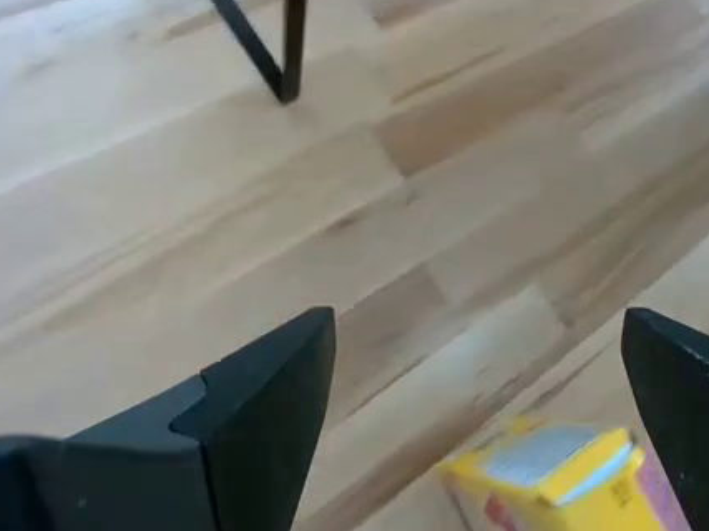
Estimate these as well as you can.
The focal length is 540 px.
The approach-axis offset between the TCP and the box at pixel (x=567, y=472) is 3.3 centimetres.
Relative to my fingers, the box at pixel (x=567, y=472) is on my right.
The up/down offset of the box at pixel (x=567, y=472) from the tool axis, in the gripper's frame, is 6.7 centimetres down.
